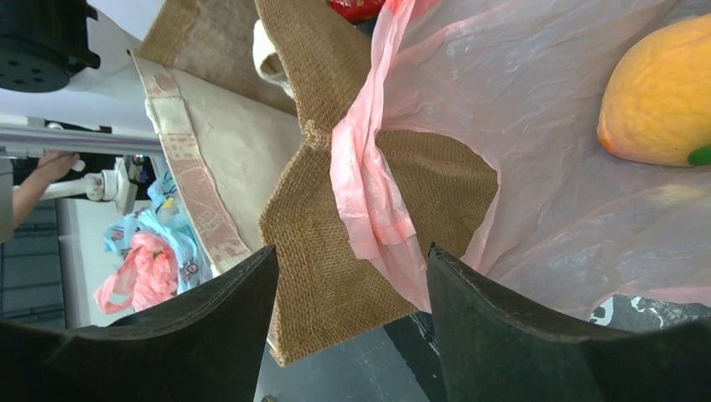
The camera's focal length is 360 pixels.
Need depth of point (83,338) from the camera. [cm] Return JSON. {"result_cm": 4.2}
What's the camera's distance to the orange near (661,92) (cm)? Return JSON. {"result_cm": 18.1}
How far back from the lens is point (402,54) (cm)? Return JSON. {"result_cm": 17.1}
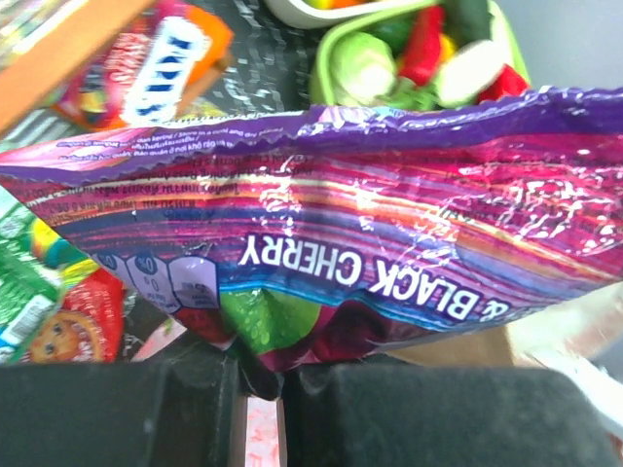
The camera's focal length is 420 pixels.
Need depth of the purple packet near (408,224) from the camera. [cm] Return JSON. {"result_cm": 7.4}
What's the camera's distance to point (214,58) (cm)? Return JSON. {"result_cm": 35.3}
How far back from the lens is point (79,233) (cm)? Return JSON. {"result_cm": 7.9}
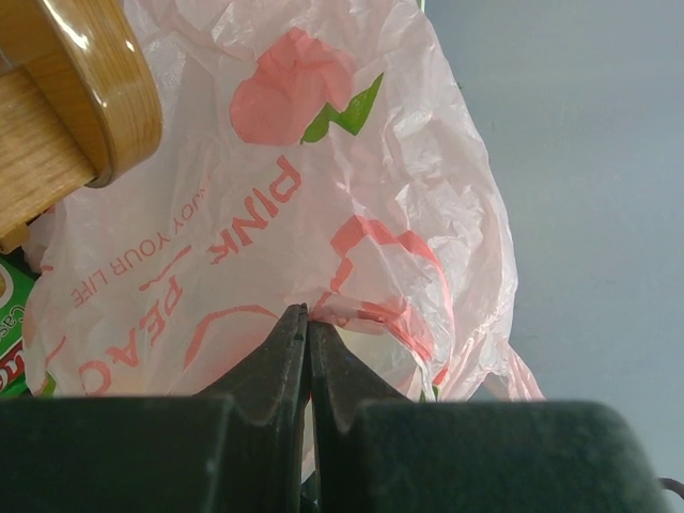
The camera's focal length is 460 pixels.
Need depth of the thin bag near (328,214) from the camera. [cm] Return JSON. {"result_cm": 13.9}
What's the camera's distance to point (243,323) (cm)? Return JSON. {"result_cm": 13.8}
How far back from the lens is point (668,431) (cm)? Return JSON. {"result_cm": 57.6}
